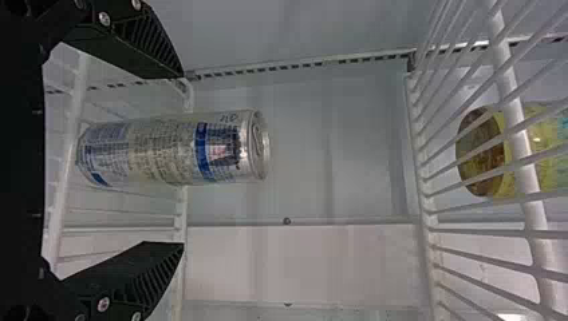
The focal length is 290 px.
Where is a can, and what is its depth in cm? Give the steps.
Position in the image: (168, 151)
Endpoints: (170, 116), (175, 185)
Size in the image = sqrt((175 - 170)^2 + (185 - 116)^2) = 69 px
True size ≈ 5.0 cm
Distance = focal length * true size / size in the image = 290 * 5.0 / 69 = 21.0 cm
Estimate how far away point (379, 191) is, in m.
0.346
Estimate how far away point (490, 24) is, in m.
0.162
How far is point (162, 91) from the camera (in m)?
0.371
